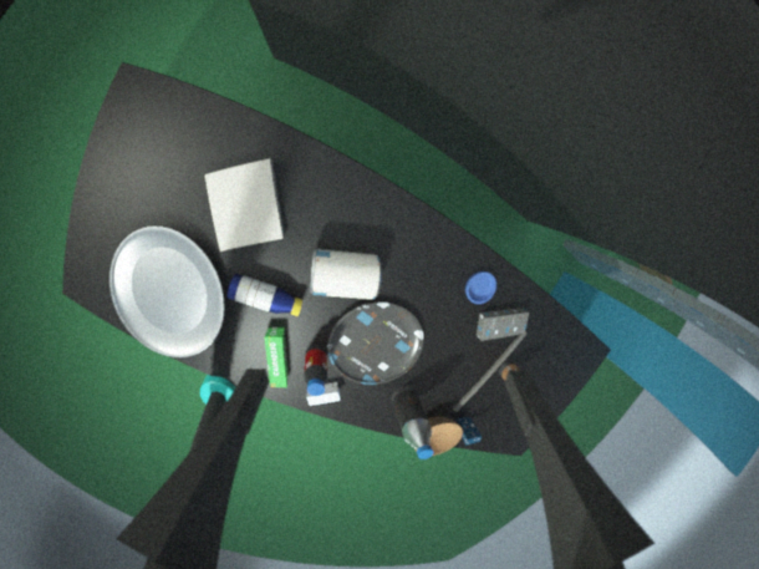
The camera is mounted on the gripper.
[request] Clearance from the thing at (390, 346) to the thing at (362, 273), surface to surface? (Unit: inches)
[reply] 1.1
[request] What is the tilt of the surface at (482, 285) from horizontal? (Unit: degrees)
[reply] 0
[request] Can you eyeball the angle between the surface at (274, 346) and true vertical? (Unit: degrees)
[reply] 90
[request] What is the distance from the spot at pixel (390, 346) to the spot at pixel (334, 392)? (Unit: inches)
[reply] 6.0
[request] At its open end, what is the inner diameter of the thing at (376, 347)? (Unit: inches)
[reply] 7.3
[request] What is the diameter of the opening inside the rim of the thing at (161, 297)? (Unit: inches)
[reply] 10.4
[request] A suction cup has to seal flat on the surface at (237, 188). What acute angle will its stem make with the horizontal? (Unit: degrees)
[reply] 90
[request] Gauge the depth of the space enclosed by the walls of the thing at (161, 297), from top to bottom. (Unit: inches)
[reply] 0.9
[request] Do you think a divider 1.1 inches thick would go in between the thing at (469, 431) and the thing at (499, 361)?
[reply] Yes.
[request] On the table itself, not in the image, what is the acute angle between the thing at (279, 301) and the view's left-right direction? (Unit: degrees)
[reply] 24
